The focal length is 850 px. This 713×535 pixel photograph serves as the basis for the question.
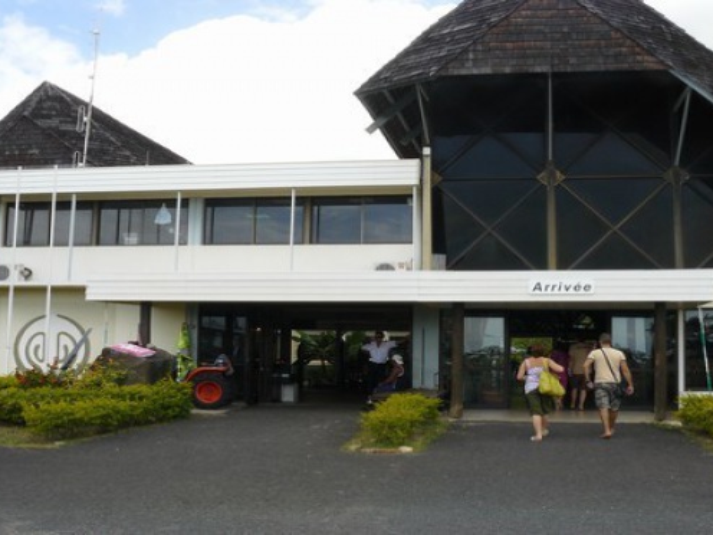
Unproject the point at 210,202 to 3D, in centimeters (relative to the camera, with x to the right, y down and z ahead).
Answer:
(-320, -143, 1855)

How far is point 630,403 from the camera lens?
16.5 meters

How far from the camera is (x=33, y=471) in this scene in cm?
957

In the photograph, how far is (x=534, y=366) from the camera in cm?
1240

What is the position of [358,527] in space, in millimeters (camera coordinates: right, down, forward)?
(18, 2120, 6914)

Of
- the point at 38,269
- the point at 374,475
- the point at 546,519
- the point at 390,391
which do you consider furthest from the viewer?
the point at 38,269

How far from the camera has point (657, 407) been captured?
14785 mm

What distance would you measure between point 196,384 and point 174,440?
4.28 meters

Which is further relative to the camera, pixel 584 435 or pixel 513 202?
pixel 513 202

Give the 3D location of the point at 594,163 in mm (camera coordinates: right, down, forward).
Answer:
(4827, -2115, 17197)

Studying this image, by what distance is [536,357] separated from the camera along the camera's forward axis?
12459 mm

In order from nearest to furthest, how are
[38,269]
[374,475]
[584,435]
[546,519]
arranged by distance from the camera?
[546,519] → [374,475] → [584,435] → [38,269]

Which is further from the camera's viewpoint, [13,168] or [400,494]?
[13,168]

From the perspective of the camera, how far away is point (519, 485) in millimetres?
8727

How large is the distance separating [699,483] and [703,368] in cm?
825

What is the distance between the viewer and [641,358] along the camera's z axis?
16560 mm

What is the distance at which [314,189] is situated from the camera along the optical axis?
1764 cm

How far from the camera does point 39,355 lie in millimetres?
18917

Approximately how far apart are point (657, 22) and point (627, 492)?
1272cm

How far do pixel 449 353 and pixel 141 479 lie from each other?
8.63 m

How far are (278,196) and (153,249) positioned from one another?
300 cm

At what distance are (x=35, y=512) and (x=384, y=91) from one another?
1183cm

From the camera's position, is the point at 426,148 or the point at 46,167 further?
the point at 46,167
